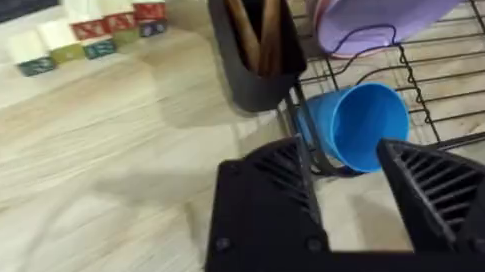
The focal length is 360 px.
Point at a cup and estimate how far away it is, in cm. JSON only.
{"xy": [359, 112], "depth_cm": 36.1}
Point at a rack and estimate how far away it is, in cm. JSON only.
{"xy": [462, 74], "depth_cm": 50.3}
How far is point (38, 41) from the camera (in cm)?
35.1
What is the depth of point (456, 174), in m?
0.16
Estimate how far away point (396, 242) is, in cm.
40.5
